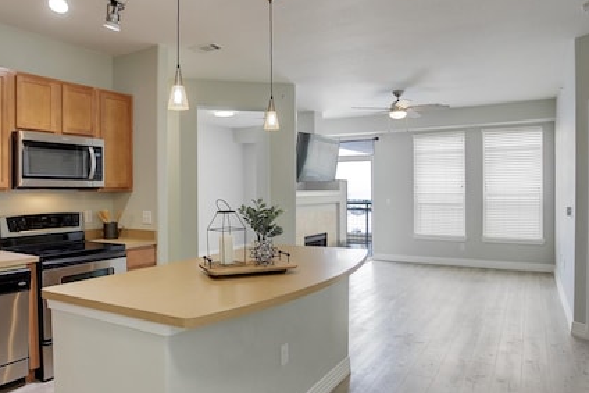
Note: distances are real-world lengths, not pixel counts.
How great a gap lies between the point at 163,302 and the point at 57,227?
2.47 m

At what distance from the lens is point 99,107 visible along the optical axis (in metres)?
3.80

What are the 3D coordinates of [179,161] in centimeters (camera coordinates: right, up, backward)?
(-136, 41, -497)

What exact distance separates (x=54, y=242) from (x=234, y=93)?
2797 millimetres

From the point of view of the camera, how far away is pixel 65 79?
12.5 feet

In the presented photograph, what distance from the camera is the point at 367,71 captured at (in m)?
5.15

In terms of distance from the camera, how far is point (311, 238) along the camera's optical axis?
25.4 ft

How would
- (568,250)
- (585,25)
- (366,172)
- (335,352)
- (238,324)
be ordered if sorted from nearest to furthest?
1. (238,324)
2. (335,352)
3. (585,25)
4. (568,250)
5. (366,172)

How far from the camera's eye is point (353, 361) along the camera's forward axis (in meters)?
3.57

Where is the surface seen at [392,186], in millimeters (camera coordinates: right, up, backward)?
(1852, 189, -8418)

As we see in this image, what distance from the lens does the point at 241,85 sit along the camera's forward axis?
5438mm

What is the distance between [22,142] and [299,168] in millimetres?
4107

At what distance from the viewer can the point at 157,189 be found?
394 cm

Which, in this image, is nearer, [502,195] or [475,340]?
[475,340]

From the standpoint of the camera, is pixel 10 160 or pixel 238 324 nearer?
pixel 238 324

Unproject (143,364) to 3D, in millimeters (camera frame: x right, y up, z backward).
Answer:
(-627, -695, -1734)

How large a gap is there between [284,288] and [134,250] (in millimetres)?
2141

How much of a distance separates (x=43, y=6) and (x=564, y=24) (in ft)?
13.9

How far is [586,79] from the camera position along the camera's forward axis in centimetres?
418

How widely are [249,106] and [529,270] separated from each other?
5.41 meters

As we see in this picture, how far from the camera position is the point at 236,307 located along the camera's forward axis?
1.69 m

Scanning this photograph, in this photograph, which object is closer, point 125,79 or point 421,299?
point 125,79

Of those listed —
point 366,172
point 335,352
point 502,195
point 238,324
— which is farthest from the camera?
point 366,172
